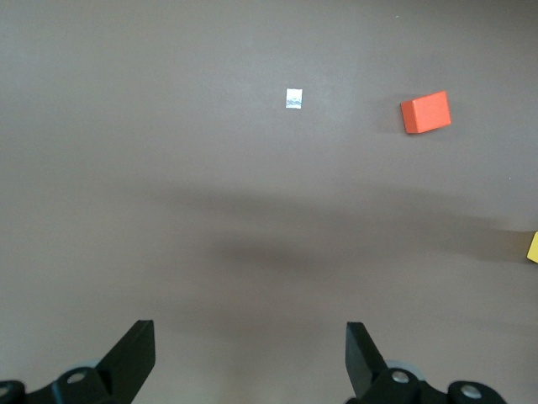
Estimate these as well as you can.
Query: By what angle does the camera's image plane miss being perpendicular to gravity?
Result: about 12°
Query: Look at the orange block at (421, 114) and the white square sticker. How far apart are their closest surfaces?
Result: about 14.8 cm
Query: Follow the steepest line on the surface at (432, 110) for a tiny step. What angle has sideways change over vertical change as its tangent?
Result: about 88°
